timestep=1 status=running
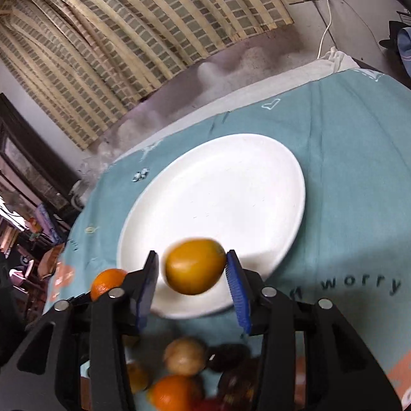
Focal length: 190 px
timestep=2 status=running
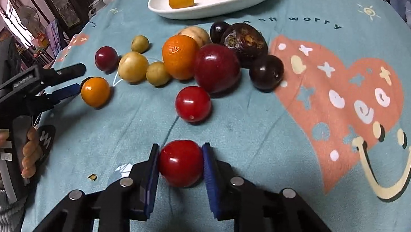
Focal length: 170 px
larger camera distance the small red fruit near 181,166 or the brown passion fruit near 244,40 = brown passion fruit
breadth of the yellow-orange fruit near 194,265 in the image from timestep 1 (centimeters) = 3.8
